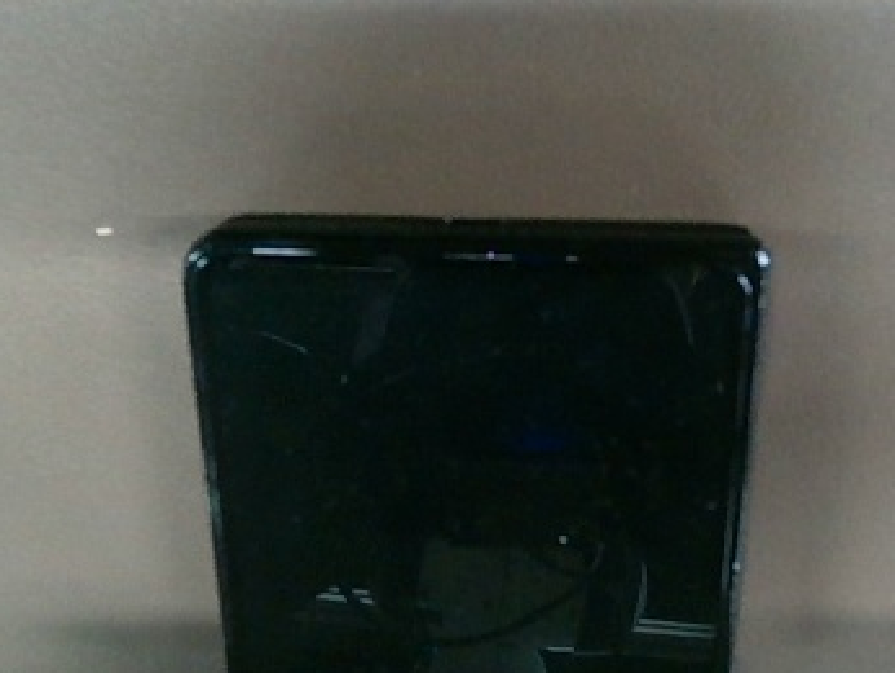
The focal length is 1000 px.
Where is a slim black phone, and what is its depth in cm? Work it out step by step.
Location: (474, 425)
Edge pixels: (223, 596), (733, 596)
Size in pixels = 733 - 223 = 510 px
Real size ≈ 6.9 cm
Distance = focal length * real size / size in pixels = 1000 * 6.9 / 510 = 13.5 cm
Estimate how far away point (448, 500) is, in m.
0.131
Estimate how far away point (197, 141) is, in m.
0.124
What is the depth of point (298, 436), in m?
0.127
